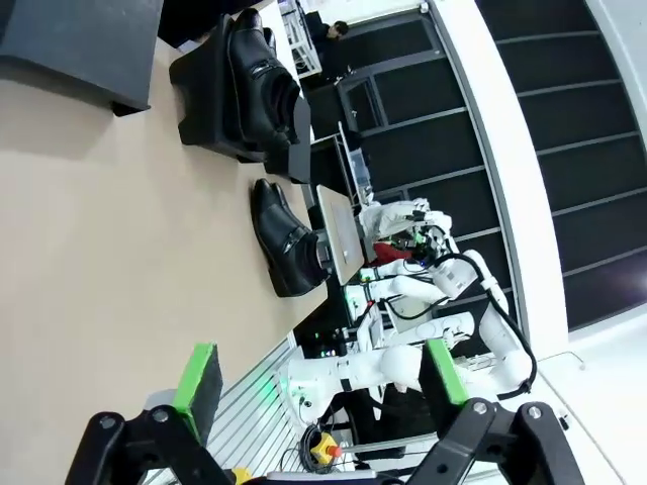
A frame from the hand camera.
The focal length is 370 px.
> please estimate depth for the point at (129, 210)
Give it in cm. Digits only.
40.3
> Could you work out the distance between the point at (129, 210) and the point at (134, 340)? Give it in cm. Digits only.
15.5
> Work out how far the point at (383, 18) is from the camera's viewpoint. Give it in cm. Digits only.
489.9
> Tell me the distance from the camera to the point at (134, 340). Give it in cm. Digits only.
36.0
> Determine whether the point at (414, 50) or the point at (72, 115) is closer to the camera.
point at (72, 115)
> From the camera, how far is the point at (577, 133)? Give it in cm. Digits only.
401.5
> is the point at (236, 251) further away than 44 centimeters from cam
yes
